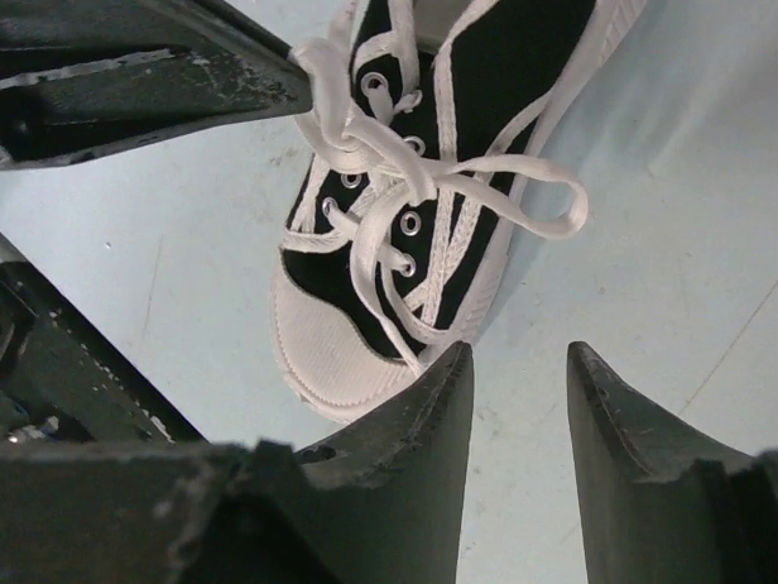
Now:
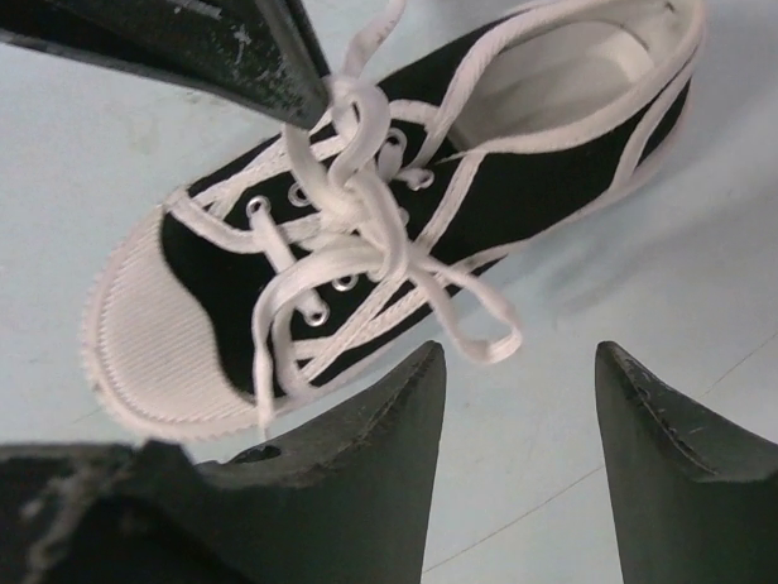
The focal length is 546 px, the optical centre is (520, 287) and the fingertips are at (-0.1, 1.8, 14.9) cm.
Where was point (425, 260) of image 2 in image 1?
[455, 168]
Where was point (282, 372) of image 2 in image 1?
[409, 327]
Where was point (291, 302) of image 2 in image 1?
[383, 266]
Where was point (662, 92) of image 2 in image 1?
out of view
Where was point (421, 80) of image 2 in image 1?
[373, 18]
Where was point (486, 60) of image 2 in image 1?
out of view
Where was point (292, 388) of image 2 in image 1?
[424, 338]
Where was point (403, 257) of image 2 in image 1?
[424, 172]
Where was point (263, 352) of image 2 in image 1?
[383, 318]
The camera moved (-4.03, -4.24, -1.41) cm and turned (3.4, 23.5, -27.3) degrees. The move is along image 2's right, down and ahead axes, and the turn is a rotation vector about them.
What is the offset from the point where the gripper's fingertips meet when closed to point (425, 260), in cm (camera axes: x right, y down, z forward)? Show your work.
Match in image 1: (455, 168)
Lens distortion: small
Without the rotation = (455, 168) rotated by (-3.4, -23.5, 27.3) degrees = (280, 114)
Shift in y = 114 - 260 = -146 px
Pixels from centre = 114 - 287 = -173 px
Depth = (focal length · move down - pixels from centre · move ahead) / shift = (546 · (-4.24) - (-173) · (-1.41)) / (-146) = (-2315.04 - 243.93) / (-146) = -2558.97 / (-146) = 17.5 cm
Right of the camera = (x - centre x) · depth / focal length = (425 - 520) · 17.5 / 546 = -3.0 cm
Down from the camera = (y - centre y) · depth / focal length = (260 - 287) · 17.5 / 546 = -0.9 cm
From the fingertips = (right, down, depth) - fingertips = (-3.0, -0.9, 17.5) - (-0.1, 1.8, 14.9) = (-2.9, -2.7, 2.6) cm
If I closed now, would that point be between the fingertips? no
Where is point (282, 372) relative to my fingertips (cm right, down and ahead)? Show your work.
Match in image 1: (409, 327)
Lens distortion: small
Without the rotation = (409, 327) rotated by (-3.4, -23.5, 27.3) degrees = (130, 243)
Shift in x = 130 - 282 = -152 px
Pixels from centre = 130 - 520 = -390 px
Depth = (focal length · move right - pixels from centre · move ahead) / shift = (546 · (-4.03) - (-390) · (-1.41)) / (-152) = (-2200.38 - 549.9) / (-152) = -2750.28 / (-152) = 18.1 cm
Right of the camera = (x - centre x) · depth / focal length = (282 - 520) · 18.1 / 546 = -7.9 cm
Down from the camera = (y - centre y) · depth / focal length = (372 - 287) · 18.1 / 546 = 2.8 cm
From the fingertips = (right, down, depth) - fingertips = (-7.9, 2.8, 18.1) - (-0.1, 1.8, 14.9) = (-7.8, 1.0, 3.2) cm
If I closed now, would that point be between the fingertips? no
